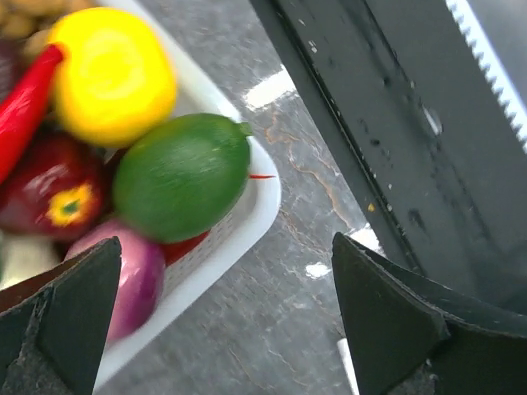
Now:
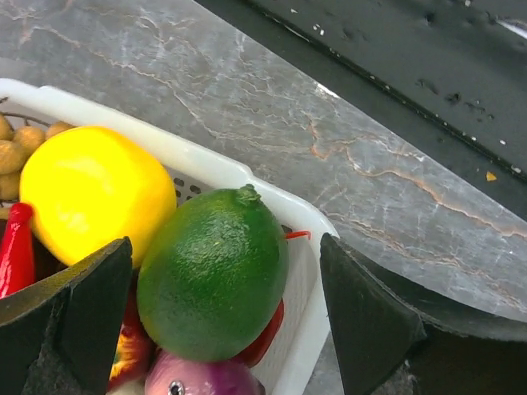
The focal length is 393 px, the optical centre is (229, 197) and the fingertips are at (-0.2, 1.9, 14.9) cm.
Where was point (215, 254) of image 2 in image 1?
[207, 158]
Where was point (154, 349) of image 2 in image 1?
[104, 215]
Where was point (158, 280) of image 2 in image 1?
[149, 160]
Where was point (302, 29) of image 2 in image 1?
[300, 39]
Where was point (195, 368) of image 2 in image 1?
[134, 242]
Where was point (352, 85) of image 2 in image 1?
[314, 99]
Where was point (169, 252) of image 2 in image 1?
[167, 143]
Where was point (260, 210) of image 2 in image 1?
[247, 144]
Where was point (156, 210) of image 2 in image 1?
[163, 110]
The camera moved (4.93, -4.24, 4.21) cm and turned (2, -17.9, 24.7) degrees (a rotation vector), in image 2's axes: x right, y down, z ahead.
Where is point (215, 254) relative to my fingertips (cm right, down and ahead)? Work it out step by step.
Same point in image 1: (207, 158)
Lens distortion: small
Corrected for the turn = (207, 158) rotated by (-2, 17.9, -24.7) degrees = (316, 157)
Disparity in x = 316 − 215 = 101 px
Pixels from centre = 316 − 229 = 87 px
Depth = (focal length × move right − pixels from centre × move ahead) / disparity = (393 × 4.93 − 87 × 4.21) / 101 = (1937.49 − 366.27) / 101 = 1571.22 / 101 = 15.6 cm
Right of the camera = (x − centre x) × depth / focal length = (215 − 229) × 15.6 / 393 = -0.6 cm
Down from the camera = (y − centre y) × depth / focal length = (254 − 197) × 15.6 / 393 = 2.3 cm
From the fingertips = (right, down, depth) − fingertips = (-0.6, 2.3, 15.6) − (-0.2, 1.9, 14.9) = (-0.4, 0.4, 0.7) cm
Is that point where the fingertips would close? yes
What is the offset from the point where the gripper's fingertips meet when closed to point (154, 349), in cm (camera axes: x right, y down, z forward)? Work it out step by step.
Same point in image 1: (104, 215)
Lens distortion: small
Corrected for the turn = (104, 215) rotated by (-2, 17.9, -24.7) degrees = (248, 251)
Disparity in y = 251 − 349 = -98 px
Pixels from centre = 251 − 197 = 54 px
Depth = (focal length × move down − pixels from centre × move ahead) / disparity = (393 × (-4.24) − 54 × 4.21) / (-98) = (-1666.32 − 227.34) / (-98) = -1893.66 / (-98) = 19.3 cm
Right of the camera = (x − centre x) × depth / focal length = (154 − 229) × 19.3 / 393 = -3.7 cm
Down from the camera = (y − centre y) × depth / focal length = (349 − 197) × 19.3 / 393 = 7.5 cm
From the fingertips = (right, down, depth) − fingertips = (-3.7, 7.5, 19.3) − (-0.2, 1.9, 14.9) = (-3.5, 5.6, 4.4) cm
Is that point where the fingertips would close? no
